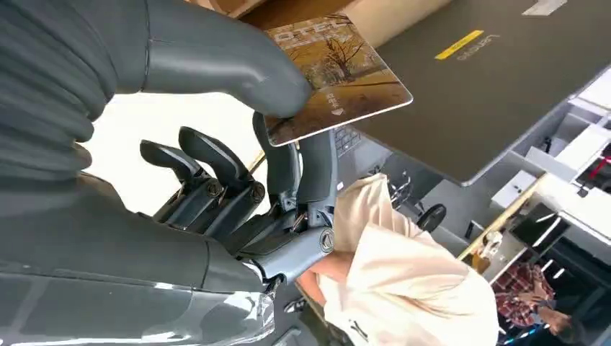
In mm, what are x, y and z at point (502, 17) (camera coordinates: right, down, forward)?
(252, -202, 395)

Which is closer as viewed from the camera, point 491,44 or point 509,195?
point 491,44

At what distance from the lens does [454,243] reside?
258.7cm

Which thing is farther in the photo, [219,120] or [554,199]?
[554,199]

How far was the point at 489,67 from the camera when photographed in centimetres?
33.2

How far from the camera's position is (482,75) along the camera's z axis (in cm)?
32.6

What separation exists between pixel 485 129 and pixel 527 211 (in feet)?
10.741

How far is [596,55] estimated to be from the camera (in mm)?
288

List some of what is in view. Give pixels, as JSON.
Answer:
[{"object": "card", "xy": [335, 72]}]

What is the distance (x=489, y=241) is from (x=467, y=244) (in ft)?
0.588

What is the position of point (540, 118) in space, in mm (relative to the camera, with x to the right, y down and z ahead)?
(195, -48, 258)

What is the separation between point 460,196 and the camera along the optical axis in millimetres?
2969

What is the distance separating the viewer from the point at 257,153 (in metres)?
0.433

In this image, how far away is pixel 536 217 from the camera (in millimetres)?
2869

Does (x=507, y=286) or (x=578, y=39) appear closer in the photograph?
(x=578, y=39)

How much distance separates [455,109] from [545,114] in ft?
0.233

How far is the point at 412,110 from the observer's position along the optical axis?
32.2cm

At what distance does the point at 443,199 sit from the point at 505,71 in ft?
9.677
